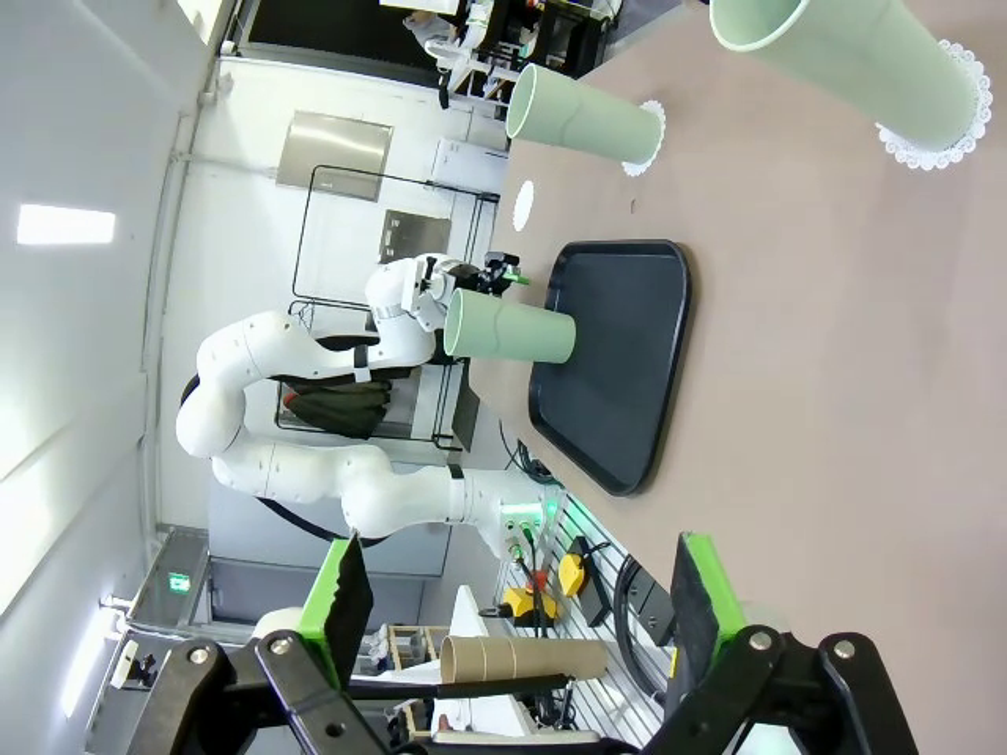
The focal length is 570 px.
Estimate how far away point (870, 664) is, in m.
0.08
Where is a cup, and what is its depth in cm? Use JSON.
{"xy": [557, 110], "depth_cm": 53.3}
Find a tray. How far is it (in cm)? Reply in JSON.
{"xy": [600, 405], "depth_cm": 65.3}
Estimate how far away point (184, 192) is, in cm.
358.9
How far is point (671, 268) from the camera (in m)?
0.54
